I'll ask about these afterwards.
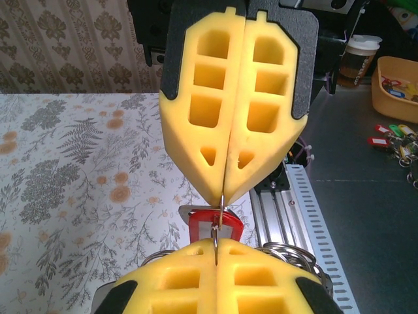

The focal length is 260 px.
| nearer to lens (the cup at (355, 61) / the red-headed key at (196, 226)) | The red-headed key. |
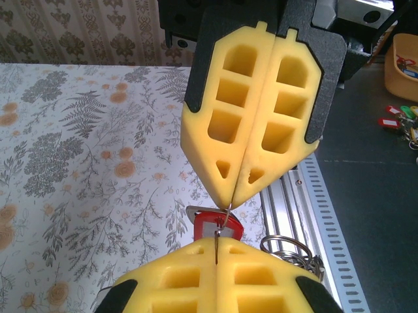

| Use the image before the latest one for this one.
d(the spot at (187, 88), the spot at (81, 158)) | 549 millimeters. |
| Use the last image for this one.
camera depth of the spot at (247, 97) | 88 millimeters. |
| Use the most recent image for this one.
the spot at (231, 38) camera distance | 87 millimeters. |
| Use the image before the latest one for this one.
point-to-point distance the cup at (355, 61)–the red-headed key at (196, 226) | 808 millimeters. |
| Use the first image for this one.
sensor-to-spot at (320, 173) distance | 550 millimeters. |
